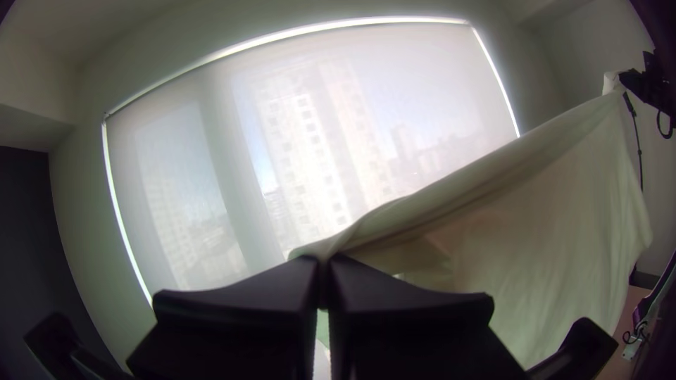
> What's the distance from my viewpoint to the point at x=265, y=30? Roughly is fine.
That's 34 in.
> Say how far the point at x=265, y=30 is from the point at x=163, y=15. Roughly is fine.
~27 in
> i need the depth for the point at x=358, y=186
Roughly is fine.
Close to 33 in.
> does the point at x=163, y=15 sit further than 10 in away from the lens
Write 1 for yes and 0 for no.
1
